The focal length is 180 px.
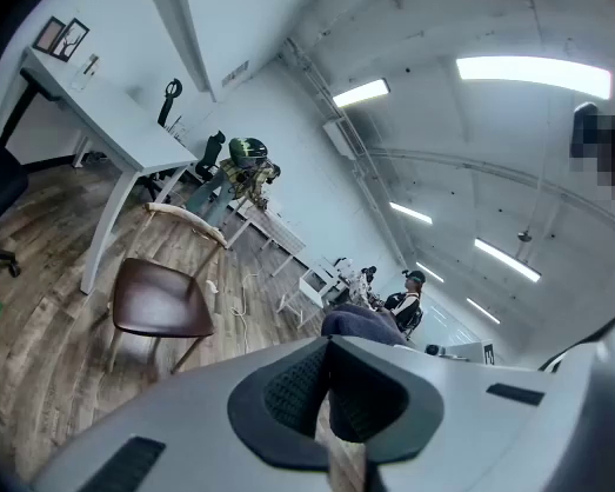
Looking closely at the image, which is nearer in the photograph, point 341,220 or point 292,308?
point 292,308

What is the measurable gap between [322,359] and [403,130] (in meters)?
3.80

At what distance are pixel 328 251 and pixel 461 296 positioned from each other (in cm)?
484.3

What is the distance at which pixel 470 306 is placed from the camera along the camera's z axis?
4.23 m

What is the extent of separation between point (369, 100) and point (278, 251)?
3.86 m

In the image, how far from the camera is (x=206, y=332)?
63.6cm

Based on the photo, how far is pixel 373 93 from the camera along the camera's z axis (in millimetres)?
1880

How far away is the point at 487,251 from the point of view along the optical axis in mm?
2168

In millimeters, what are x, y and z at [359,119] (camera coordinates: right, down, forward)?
(1071, -2802, 3348)

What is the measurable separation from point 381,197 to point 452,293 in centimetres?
417.0

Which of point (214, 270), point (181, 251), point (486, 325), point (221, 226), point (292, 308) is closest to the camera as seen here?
point (181, 251)

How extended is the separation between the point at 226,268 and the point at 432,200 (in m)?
4.48

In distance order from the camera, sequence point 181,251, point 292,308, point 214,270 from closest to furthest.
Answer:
1. point 181,251
2. point 214,270
3. point 292,308

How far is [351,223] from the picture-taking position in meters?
5.09

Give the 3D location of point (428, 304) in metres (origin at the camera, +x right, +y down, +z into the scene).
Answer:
(4.044, 1.960, 4.982)

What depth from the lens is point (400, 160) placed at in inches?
138.94

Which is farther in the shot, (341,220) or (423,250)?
(423,250)

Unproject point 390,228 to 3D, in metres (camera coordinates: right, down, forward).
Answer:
(2.679, -0.572, 5.334)

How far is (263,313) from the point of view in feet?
6.06

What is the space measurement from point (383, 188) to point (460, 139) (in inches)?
88.78

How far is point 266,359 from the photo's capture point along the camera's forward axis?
0.08m

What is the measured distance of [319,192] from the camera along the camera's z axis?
14.483ft

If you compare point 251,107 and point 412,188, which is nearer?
point 251,107
